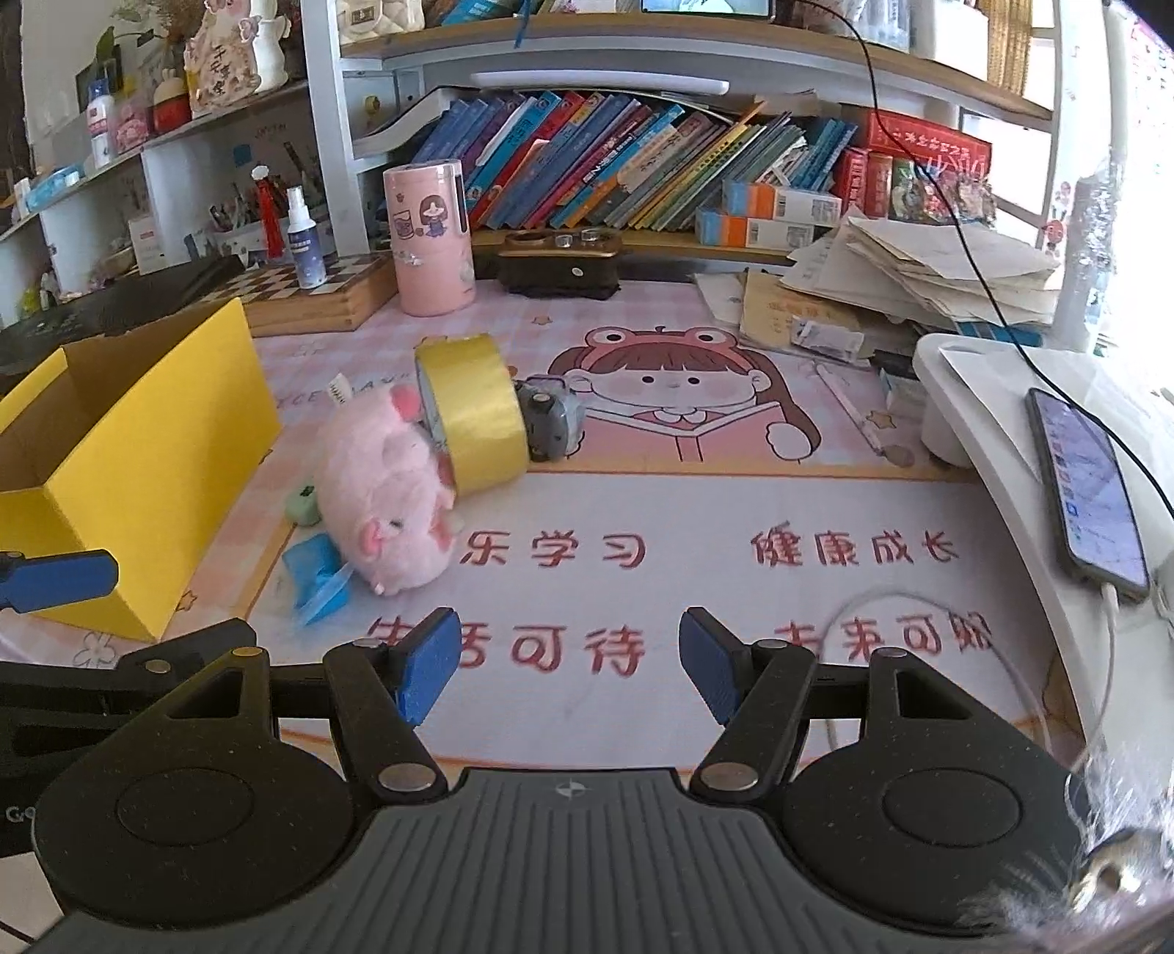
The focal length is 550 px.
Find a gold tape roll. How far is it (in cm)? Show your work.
Position in the image: (467, 389)
Edges: (452, 340), (493, 486)
Size in the image = √((493 - 452)² + (486 - 340)²) = 152 px
True size ≈ 8.5 cm
Depth = focal length · true size / size in the image = 550 · 8.5 / 152 = 30.8 cm
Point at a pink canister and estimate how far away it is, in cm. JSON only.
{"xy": [425, 197], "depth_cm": 47.2}
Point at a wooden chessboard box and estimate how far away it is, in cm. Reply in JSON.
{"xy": [360, 282], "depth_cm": 54.1}
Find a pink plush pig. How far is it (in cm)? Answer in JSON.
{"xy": [385, 501], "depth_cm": 25.1}
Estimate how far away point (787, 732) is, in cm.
6.5
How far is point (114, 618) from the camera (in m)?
0.23
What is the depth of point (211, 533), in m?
0.31
